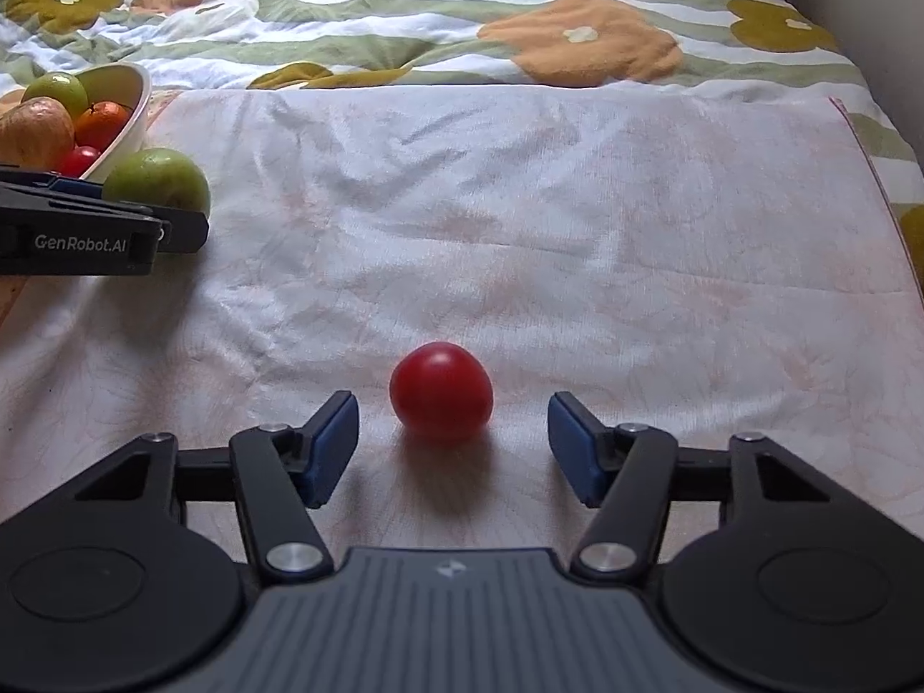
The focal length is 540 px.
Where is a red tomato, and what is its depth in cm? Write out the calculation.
Position in the image: (441, 393)
Opposite edges: (415, 350), (469, 441)
Apparent size = √((469 − 415)² + (441 − 350)²) = 106 px
Actual size ≈ 3.3 cm
Depth = focal length × actual size / apparent size = 540 × 3.3 / 106 = 16.8 cm
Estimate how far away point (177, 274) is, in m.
0.23
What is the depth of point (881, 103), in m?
0.71
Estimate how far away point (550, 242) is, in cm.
22.1
